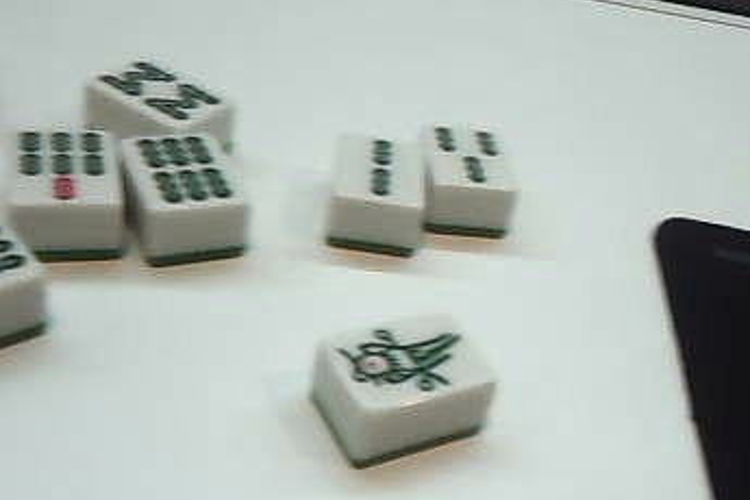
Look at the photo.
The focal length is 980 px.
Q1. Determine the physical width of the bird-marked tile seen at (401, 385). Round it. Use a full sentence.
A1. In reality, the bird-marked tile seen at (401, 385) is 0.05 m wide.

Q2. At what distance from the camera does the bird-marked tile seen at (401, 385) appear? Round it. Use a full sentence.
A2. Judging by eye, the bird-marked tile seen at (401, 385) is 0.27 m from the camera.

